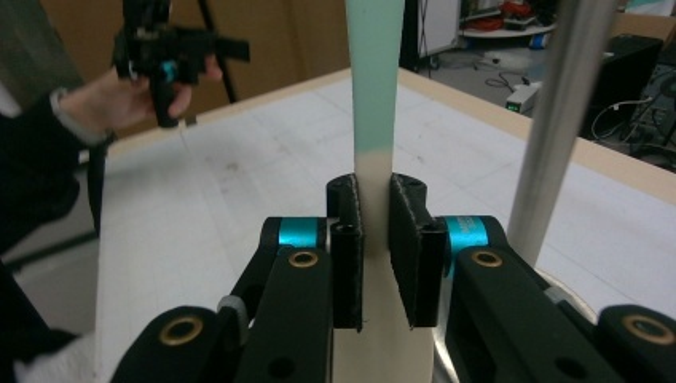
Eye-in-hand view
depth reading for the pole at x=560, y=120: 5.6 in
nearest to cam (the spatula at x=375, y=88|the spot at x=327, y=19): The spatula at x=375, y=88
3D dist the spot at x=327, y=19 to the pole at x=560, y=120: 78.9 in
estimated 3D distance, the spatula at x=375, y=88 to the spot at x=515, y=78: 100.9 in
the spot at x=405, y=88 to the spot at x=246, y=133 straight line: 11.6 in
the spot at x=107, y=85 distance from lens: 14.8 in
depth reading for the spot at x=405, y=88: 24.8 in
